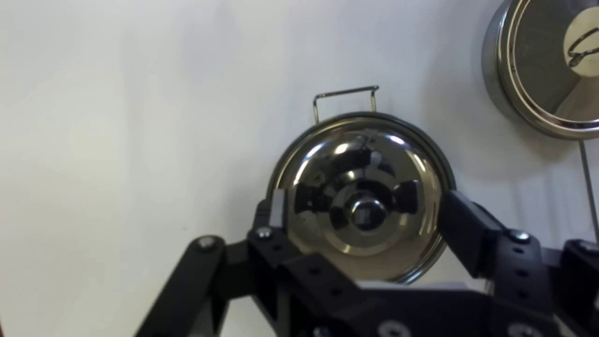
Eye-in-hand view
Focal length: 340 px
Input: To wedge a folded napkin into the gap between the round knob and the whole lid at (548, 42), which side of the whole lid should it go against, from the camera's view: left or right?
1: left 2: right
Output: 1
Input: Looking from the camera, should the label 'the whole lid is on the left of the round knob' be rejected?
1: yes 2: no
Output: 1
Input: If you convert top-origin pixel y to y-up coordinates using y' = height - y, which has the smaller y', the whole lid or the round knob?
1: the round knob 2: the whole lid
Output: 1
